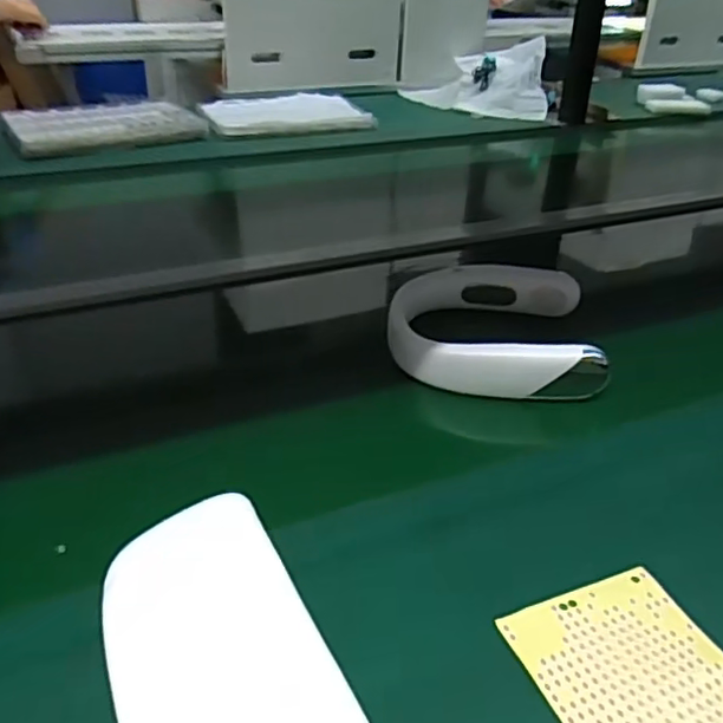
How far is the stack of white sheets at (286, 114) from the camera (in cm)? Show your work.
Endpoints: (209, 124), (370, 112)
Actual size ≈ 32.7 cm
Size in the image = √((370 − 209)² + (124 − 112)²) = 161 px
Focal length ≈ 700 px
Depth = focal length × actual size / size in the image = 700 × 32.7 / 161 = 142.2 cm
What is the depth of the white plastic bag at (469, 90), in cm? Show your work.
Endpoints: (397, 91), (542, 85)
Actual size ≈ 32.8 cm
Size in the image = √((542 − 397)² + (91 − 85)²) = 145 px
Depth = focal length × actual size / size in the image = 700 × 32.8 / 145 = 158.3 cm
